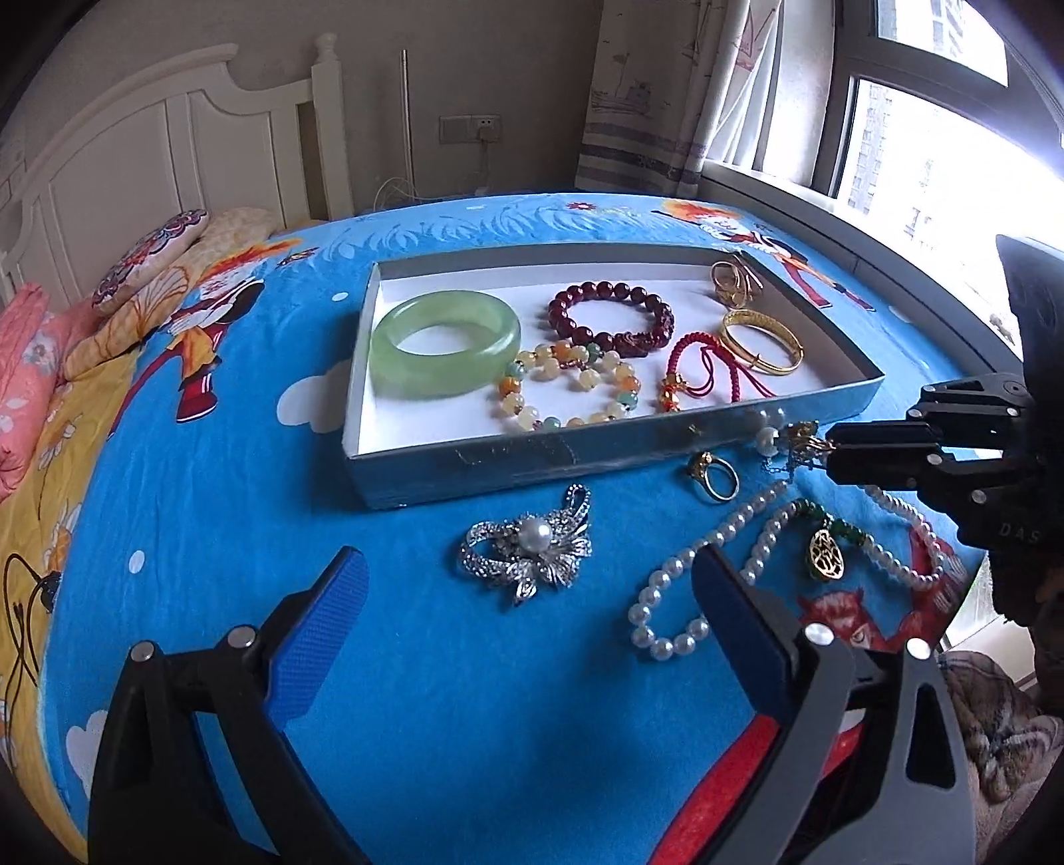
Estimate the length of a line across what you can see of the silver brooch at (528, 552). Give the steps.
Real span ≈ 4.4 cm
Edges: (473, 575), (588, 528)
Span in pixels = √((588 - 473)² + (575 - 528)²) = 124 px
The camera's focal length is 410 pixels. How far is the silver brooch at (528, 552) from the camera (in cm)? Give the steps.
Distance from the camera = focal length · real span / span in pixels = 410 · 4.4 / 124 = 14.5 cm
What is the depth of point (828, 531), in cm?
14.4
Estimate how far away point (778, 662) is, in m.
0.061
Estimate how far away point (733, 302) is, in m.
0.271
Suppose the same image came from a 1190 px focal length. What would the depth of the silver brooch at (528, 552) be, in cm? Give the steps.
Distance from the camera = focal length · real span / span in pixels = 1190 · 4.4 / 124 = 42.2 cm
